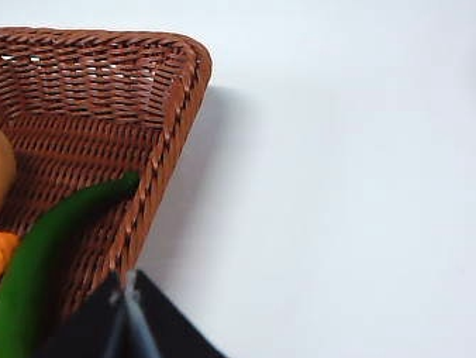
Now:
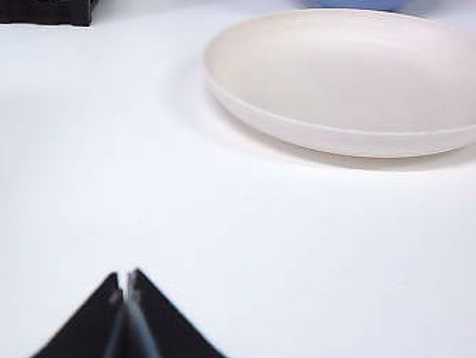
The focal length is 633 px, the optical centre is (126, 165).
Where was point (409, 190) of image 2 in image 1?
out of view
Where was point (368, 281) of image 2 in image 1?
out of view
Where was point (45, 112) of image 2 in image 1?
[336, 103]
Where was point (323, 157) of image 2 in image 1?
out of view
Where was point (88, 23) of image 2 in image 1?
out of view
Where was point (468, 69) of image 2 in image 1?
out of view
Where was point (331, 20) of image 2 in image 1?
out of view
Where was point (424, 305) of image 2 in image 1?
out of view
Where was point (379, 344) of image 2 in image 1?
out of view
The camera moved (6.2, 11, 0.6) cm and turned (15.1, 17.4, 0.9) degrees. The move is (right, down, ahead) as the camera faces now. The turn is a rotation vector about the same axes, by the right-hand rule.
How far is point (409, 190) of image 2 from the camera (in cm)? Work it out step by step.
In image 1: out of view, so can't triangulate
Depth by eye ≈ 34.1 cm
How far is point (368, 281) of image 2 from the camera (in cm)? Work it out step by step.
In image 1: out of view, so can't triangulate
Depth by eye ≈ 28.5 cm
